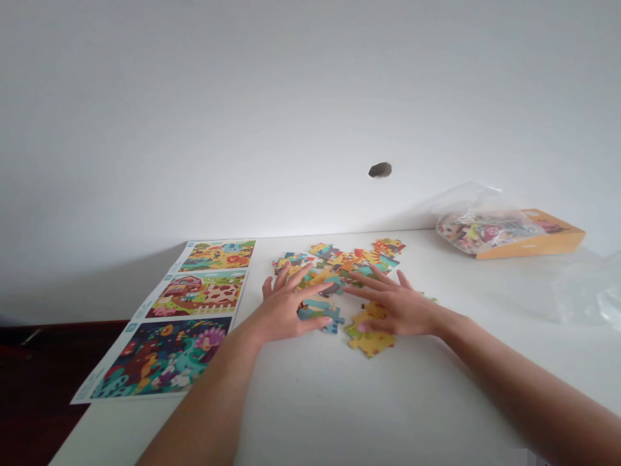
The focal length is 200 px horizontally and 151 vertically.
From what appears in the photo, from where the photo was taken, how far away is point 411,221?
1.621 ft

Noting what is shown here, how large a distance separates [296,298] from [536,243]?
1.656ft

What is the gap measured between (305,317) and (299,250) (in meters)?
0.195

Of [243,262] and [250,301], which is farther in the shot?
[243,262]

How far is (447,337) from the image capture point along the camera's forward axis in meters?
0.245

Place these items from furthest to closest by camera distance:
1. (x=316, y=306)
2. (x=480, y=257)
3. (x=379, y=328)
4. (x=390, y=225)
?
(x=390, y=225) → (x=480, y=257) → (x=316, y=306) → (x=379, y=328)

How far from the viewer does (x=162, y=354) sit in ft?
1.023

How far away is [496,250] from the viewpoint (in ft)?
1.322

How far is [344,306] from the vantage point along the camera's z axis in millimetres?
350

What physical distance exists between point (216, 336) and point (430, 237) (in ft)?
1.650

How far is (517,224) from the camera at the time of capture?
1.227ft

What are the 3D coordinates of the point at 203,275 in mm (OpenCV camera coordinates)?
(-224, 117, 435)

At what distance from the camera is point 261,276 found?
0.417 metres

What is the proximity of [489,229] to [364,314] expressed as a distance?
0.326 metres

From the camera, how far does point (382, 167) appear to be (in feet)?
1.261

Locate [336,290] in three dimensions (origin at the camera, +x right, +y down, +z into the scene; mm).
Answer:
(49, 143, 378)

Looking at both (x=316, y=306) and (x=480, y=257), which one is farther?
(x=480, y=257)

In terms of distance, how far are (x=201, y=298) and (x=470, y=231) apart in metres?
0.546

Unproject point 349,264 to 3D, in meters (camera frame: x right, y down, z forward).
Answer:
(0.084, 0.087, 0.426)

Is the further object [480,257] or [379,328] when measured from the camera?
[480,257]

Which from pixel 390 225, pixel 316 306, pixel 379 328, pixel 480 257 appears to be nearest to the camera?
pixel 379 328

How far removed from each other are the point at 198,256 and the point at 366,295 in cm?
39.4

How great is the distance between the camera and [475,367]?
22.8 cm
